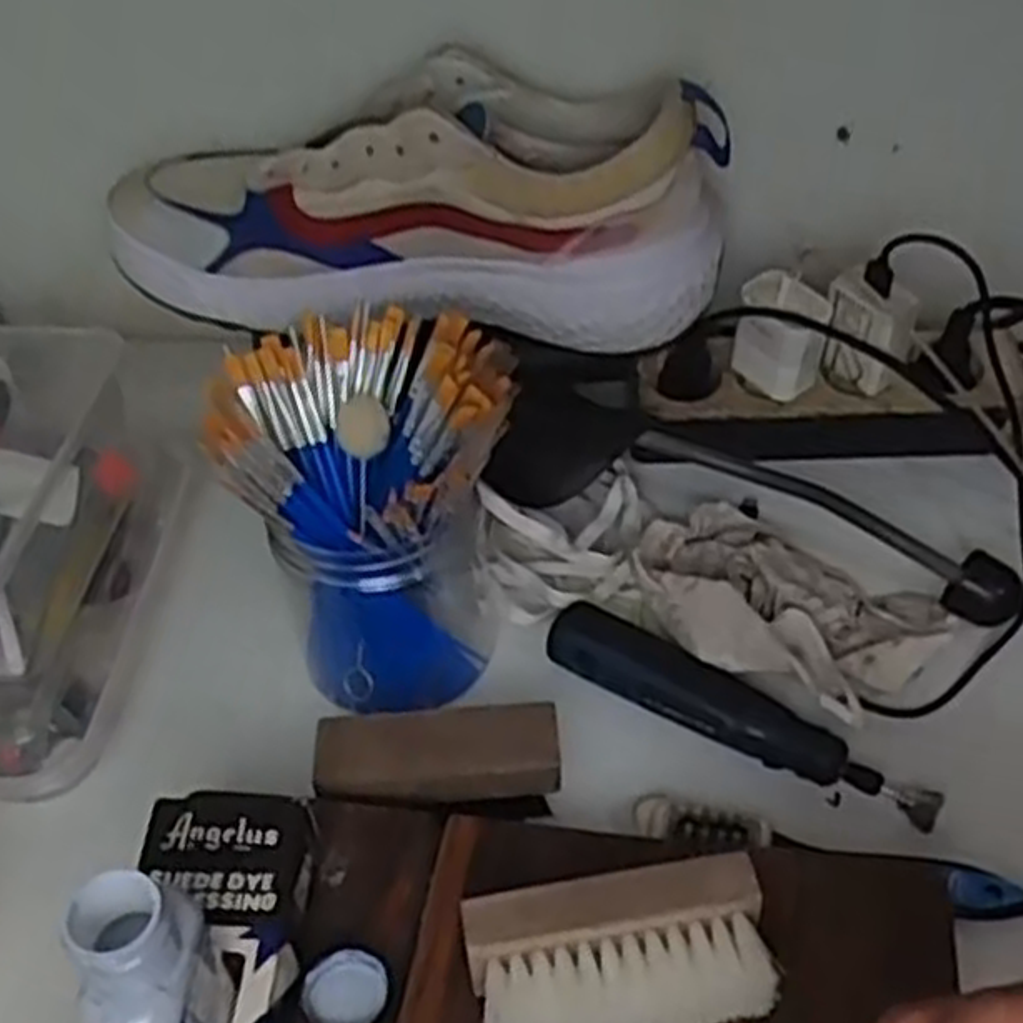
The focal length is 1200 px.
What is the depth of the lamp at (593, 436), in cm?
57.5
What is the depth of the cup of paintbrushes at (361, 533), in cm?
50.6
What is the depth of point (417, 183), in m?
0.526
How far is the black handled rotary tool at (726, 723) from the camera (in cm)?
50.1
